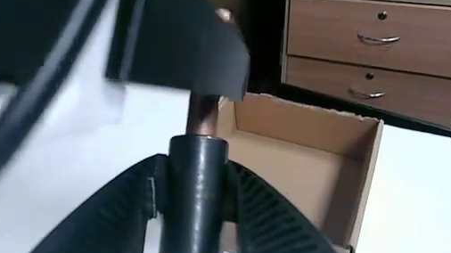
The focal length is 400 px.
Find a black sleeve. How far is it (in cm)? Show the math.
Location: (194, 208)
Edge pixels: (167, 196), (223, 201)
Size in pixels = sqrt((223 - 167)^2 + (201 - 196)^2) = 56 px
Actual size ≈ 1.8 cm
Depth = focal length * actual size / size in pixels = 400 * 1.8 / 56 = 12.9 cm
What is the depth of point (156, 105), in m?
0.484
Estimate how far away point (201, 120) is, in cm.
13.1
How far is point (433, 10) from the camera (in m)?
0.889
